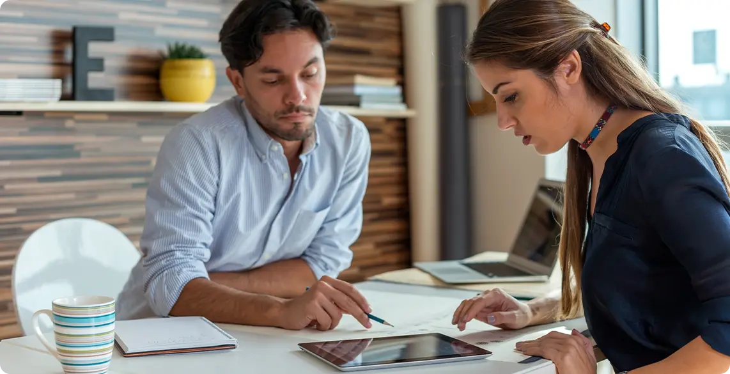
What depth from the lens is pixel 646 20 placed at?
3.30 m

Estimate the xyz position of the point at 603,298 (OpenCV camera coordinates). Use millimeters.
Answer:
(402, 189, 1284)

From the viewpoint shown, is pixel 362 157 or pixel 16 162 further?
pixel 16 162

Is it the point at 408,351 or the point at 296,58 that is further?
the point at 296,58

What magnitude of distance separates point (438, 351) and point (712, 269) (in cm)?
42

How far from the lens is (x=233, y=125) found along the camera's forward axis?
6.23 feet

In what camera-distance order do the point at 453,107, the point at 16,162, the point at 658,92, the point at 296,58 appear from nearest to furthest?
1. the point at 658,92
2. the point at 296,58
3. the point at 16,162
4. the point at 453,107

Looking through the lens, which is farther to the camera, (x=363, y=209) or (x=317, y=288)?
(x=363, y=209)

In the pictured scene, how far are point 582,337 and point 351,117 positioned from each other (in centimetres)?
109

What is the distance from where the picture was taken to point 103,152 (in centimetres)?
293

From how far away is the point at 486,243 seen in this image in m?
3.71

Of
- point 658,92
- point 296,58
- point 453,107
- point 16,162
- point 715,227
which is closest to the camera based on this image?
point 715,227

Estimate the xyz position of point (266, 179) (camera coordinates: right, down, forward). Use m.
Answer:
(-0.25, -0.02, 1.92)

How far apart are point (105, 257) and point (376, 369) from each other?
1.15 meters

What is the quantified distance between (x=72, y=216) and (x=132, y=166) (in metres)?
0.29

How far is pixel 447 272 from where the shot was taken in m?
2.08

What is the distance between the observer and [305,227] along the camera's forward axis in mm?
1959

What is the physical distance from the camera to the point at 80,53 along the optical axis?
9.08ft

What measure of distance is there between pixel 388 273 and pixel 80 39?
150 centimetres

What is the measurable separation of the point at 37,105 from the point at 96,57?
1.16 ft

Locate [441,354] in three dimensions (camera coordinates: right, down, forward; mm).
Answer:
(118, 260, 1180)

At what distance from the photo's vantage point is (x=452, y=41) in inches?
138

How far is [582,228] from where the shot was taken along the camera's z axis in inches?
62.5
